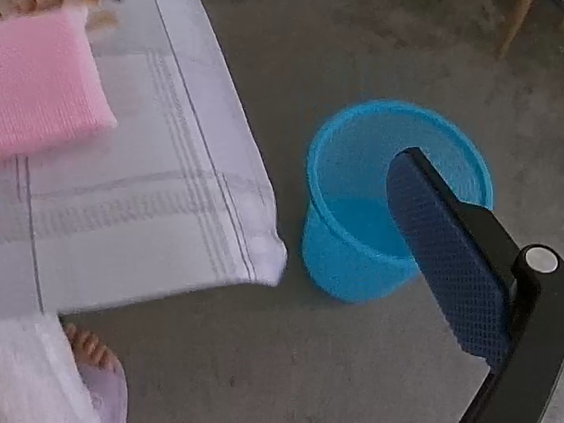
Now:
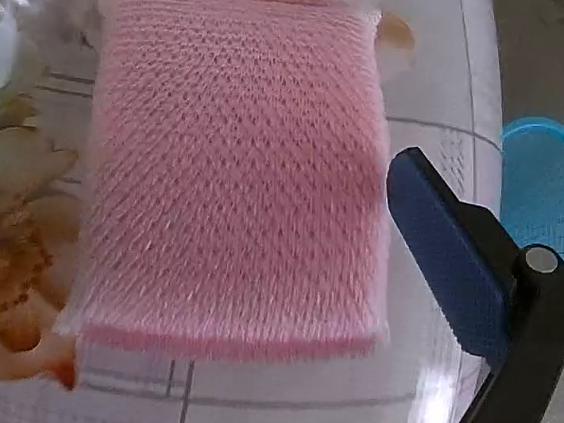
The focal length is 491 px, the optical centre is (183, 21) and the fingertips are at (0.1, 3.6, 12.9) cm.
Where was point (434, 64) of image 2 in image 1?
[136, 28]
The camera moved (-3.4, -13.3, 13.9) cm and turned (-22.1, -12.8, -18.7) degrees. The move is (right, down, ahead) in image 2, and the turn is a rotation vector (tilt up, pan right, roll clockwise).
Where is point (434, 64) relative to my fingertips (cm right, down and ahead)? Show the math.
Same point in image 1: (136, 28)
Lens distortion: large, but it mostly cancels out here
Without the rotation = (136, 28) rotated by (22.1, 12.8, 18.7) degrees = (279, -166)
Disparity in y = -166 - 64 = -230 px
Pixels from centre = -166 - 21 = -187 px
Depth = (focal length × move down - pixels from centre × move ahead) / disparity = (491 × (-13.3) - (-187) × 13.9) / (-230) = (-6530.3 - (-2599.3)) / (-230) = -3931 / (-230) = 17.1 cm
Right of the camera ≈ 9.7 cm
Down from the camera ≈ 1.7 cm
From the fingertips = (right, down, depth) - fingertips = (9.7, 1.7, 17.1) - (0.1, 3.6, 12.9) = (9.6, -1.9, 4.2) cm
Between the fingers? no
